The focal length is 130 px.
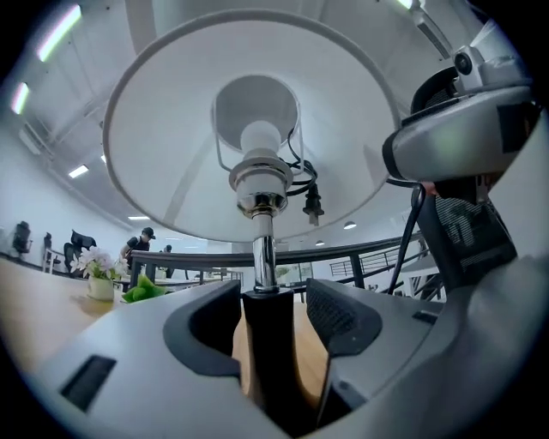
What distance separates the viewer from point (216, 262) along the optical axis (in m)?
0.798
